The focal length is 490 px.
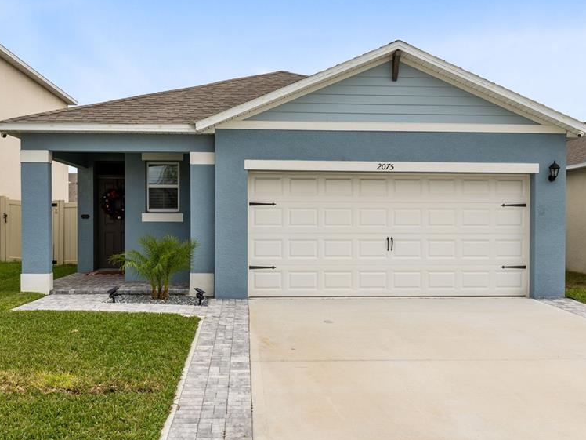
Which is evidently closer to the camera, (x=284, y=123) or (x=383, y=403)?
(x=383, y=403)

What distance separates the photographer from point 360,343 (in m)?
5.90

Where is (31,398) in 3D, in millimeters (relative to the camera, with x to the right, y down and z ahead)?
(-2070, 1414, 3829)

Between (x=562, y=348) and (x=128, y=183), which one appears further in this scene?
(x=128, y=183)

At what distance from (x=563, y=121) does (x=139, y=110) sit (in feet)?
24.8

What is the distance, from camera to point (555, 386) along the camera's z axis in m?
4.51

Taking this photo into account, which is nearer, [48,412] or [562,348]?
[48,412]

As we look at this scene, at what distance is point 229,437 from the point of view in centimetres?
338

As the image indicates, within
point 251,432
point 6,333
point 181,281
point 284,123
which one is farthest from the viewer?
point 181,281

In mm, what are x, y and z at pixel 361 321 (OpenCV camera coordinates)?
(978, 1445, 7045)

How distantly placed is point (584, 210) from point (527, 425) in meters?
10.7

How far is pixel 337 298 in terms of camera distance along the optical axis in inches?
344

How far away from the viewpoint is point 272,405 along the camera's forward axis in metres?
4.00

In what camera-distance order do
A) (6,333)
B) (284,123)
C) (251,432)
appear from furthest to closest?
(284,123) → (6,333) → (251,432)

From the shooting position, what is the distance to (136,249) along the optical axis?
9895mm

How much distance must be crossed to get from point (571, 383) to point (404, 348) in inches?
66.7

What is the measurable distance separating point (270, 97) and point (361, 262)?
3254mm

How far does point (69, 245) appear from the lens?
45.8 feet

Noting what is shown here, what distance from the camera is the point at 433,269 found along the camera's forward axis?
8.92 m

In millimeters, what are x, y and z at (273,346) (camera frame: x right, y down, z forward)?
(-234, 1469, 5707)

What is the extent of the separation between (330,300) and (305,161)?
2.43 m

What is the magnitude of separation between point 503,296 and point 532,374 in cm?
440

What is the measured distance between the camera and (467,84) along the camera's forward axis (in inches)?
339
